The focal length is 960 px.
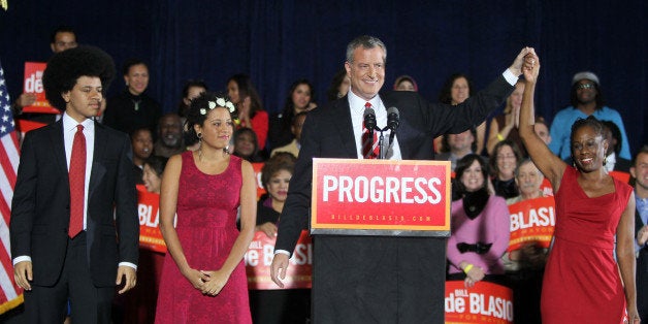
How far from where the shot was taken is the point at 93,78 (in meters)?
4.61

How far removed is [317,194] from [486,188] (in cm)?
327

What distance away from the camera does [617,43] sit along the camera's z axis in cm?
1016

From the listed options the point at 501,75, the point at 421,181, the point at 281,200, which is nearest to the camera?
the point at 421,181

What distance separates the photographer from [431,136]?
168 inches

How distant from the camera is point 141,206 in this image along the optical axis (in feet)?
20.8

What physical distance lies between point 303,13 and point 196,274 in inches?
224

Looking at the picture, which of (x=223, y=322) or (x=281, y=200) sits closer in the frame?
(x=223, y=322)

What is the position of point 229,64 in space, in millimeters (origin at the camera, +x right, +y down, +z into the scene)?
(-988, -1020, 10000)

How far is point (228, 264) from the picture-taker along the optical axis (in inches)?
187

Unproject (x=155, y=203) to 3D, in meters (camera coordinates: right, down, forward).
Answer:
(-1.11, 0.27, 6.29)

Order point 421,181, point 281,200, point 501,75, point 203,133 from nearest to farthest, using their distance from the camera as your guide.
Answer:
1. point 421,181
2. point 501,75
3. point 203,133
4. point 281,200

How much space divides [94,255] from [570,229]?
7.38ft

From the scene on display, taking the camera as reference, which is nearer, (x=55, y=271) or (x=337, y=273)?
(x=337, y=273)

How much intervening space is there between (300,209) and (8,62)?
6475 mm

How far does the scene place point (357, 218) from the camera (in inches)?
140

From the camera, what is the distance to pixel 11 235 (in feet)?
14.2

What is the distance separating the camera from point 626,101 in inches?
402

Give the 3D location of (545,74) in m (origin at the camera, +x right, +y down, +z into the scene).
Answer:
(2.34, -0.92, 10.09)

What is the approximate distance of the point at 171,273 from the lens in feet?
15.7

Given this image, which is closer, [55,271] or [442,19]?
[55,271]

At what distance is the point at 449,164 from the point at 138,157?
447 centimetres

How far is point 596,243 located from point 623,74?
605 centimetres
